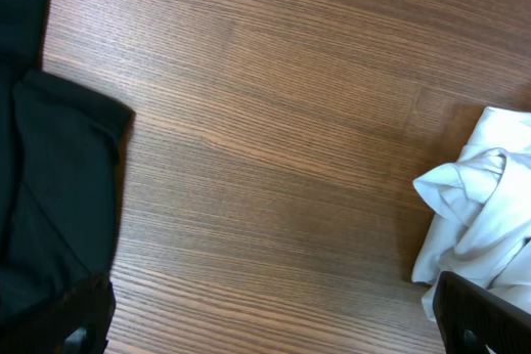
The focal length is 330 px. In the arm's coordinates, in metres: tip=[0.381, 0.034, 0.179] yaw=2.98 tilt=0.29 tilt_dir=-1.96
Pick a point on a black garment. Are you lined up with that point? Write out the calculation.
Black garment: at (36, 129)
Spot straight below the gripper: (260, 171)
Gap right in the picture: about -0.168 m
Gap up in the picture: about 0.035 m
Picture right, in the arm's axes = (cos(yaw), sin(yaw)) = (cos(2.98), sin(2.98)) = (-0.987, 0.161)
Picture up, in the arm's axes = (-sin(yaw), cos(yaw)) = (-0.161, -0.987)
Move = gap right * picture right + gap up * picture up = -0.168 * (-0.987, 0.161) + 0.035 * (-0.161, -0.987) = (0.160, -0.062) m
Goal = tip + move = (0.381, 0.034) + (0.160, -0.062) = (0.541, -0.028) m
Length of the move = sqrt(0.160^2 + (-0.062)^2) = 0.172 m
Lined up (within 0.02 m)? 0.172 >= 0.02, so no
